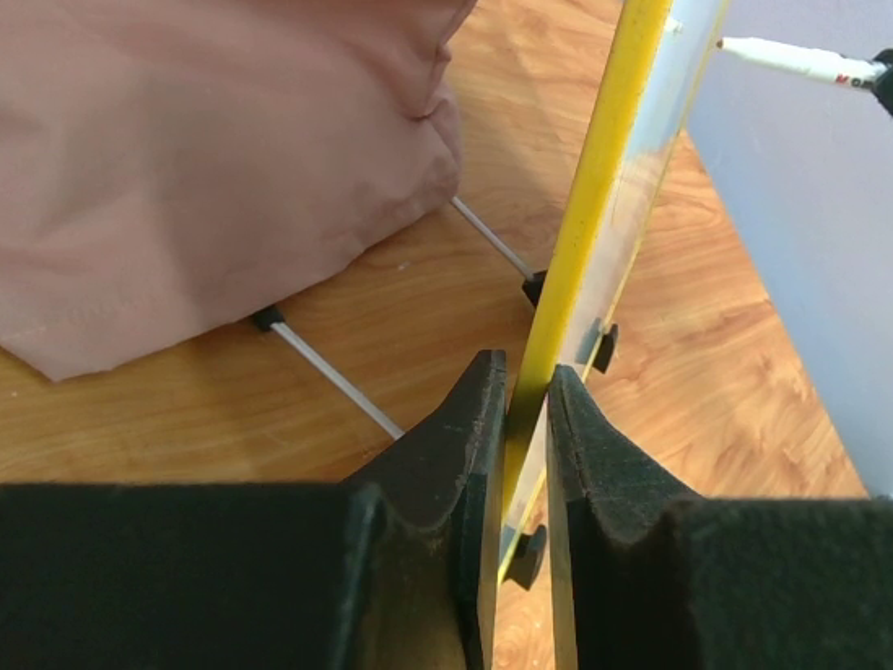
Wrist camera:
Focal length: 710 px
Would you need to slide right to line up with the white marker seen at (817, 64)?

yes

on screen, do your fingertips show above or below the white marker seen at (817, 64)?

In the photo, the fingertips are below the white marker seen at (817, 64).

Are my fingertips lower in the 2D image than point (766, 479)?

No.

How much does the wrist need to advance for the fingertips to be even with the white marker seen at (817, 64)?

Around 4.6 in to go.

